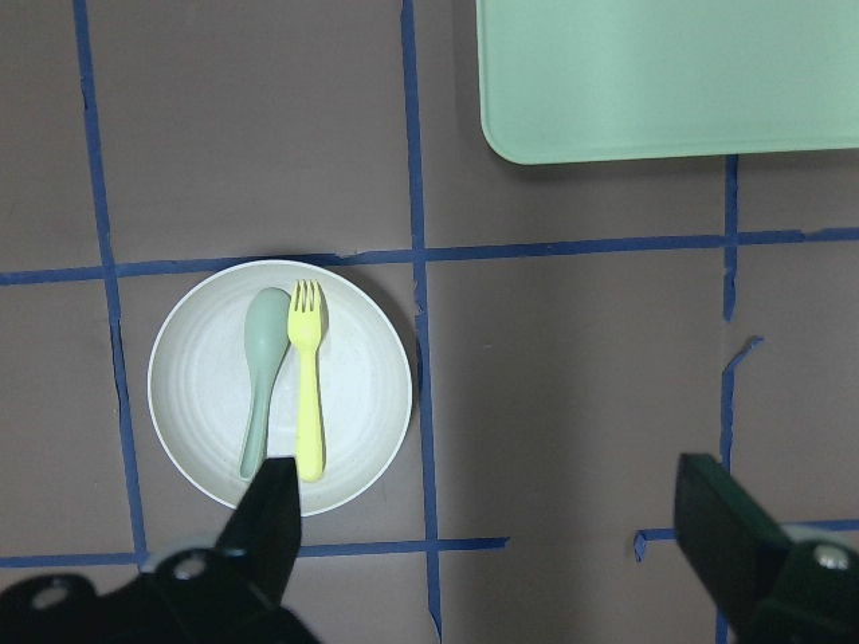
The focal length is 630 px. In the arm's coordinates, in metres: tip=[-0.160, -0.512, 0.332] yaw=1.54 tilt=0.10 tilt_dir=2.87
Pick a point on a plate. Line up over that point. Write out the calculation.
Plate: at (197, 368)
Spot straight below the gripper: (455, 324)
Gap right in the image: about -0.201 m
Gap up in the image: about -0.031 m
Image right, in the arm's axes = (cos(yaw), sin(yaw)) = (cos(1.54), sin(1.54)) = (0.031, 1.000)
Image up, in the arm's axes = (-sin(yaw), cos(yaw)) = (-1.000, 0.031)
Move = gap right * image right + gap up * image up = -0.201 * (0.031, 1.000) + (-0.031) * (-1.000, 0.031) = (0.025, -0.202) m
Target = tip + move = (-0.160, -0.512) + (0.025, -0.202) = (-0.135, -0.714) m
Distance to move = sqrt(0.025^2 + (-0.202)^2) = 0.204 m
Lined up before moving (within 0.02 m)? 0.204 >= 0.02, so no
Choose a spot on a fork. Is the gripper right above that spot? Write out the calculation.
Fork: at (305, 309)
Spot straight below the gripper: (455, 324)
Gap right in the image: about -0.113 m
Gap up in the image: about 0.016 m
Image right, in the arm's axes = (cos(yaw), sin(yaw)) = (cos(1.54), sin(1.54)) = (0.031, 1.000)
Image up, in the arm's axes = (-sin(yaw), cos(yaw)) = (-1.000, 0.031)
Move = gap right * image right + gap up * image up = -0.113 * (0.031, 1.000) + 0.016 * (-1.000, 0.031) = (-0.020, -0.113) m
Target = tip + move = (-0.160, -0.512) + (-0.020, -0.113) = (-0.180, -0.625) m
Distance to move = sqrt((-0.020)^2 + (-0.113)^2) = 0.115 m
Lined up (within 0.02 m)? 0.115 >= 0.02, so no
